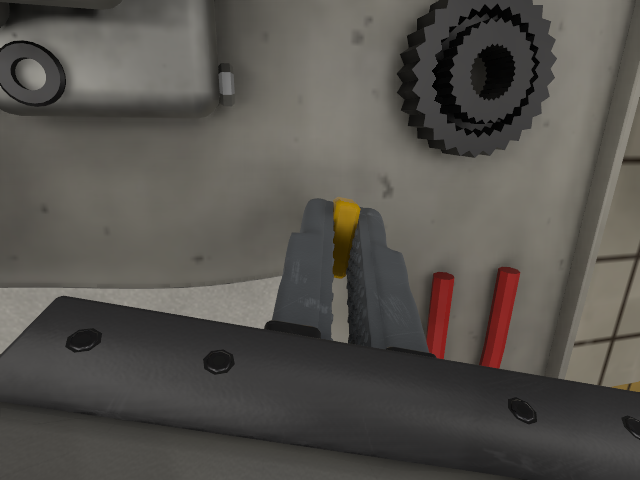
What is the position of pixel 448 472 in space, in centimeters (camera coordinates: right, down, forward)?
(1.8, 3.2, 5.0)

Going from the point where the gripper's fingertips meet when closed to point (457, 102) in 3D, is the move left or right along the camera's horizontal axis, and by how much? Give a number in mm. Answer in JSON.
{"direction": "right", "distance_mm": 54}

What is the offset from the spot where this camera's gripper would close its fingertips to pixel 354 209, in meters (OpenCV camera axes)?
(0.004, -0.005, -0.018)

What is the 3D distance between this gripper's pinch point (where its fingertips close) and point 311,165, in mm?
43

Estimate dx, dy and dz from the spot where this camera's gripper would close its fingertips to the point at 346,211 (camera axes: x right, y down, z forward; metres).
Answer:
(0.001, -0.004, -0.018)

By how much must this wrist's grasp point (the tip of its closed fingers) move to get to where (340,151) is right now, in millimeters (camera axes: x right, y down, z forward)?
(2, -37, 29)

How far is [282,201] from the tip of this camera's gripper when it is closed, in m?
0.042

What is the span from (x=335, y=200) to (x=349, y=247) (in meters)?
0.021

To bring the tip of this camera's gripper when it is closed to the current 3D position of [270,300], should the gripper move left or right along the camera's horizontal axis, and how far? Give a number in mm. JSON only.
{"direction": "left", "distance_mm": 34}

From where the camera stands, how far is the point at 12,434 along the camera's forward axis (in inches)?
1.71

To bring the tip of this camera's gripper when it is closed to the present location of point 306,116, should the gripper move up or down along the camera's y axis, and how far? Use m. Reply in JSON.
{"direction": "up", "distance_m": 0.051}

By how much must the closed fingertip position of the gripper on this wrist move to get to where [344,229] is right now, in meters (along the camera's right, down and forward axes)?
(0.001, 0.003, -0.017)

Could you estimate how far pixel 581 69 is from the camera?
20.0 centimetres

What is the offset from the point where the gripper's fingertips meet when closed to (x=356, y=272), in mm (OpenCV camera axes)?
(3, 17, -35)

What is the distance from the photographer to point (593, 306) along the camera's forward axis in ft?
5.274

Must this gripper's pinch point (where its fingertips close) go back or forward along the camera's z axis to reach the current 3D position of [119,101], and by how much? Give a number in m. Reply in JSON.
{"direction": "back", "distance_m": 0.020}

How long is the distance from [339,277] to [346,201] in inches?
1.13

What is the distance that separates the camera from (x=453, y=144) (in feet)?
0.582

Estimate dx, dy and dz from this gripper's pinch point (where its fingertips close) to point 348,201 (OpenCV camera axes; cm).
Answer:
(0.2, -0.8, -1.3)
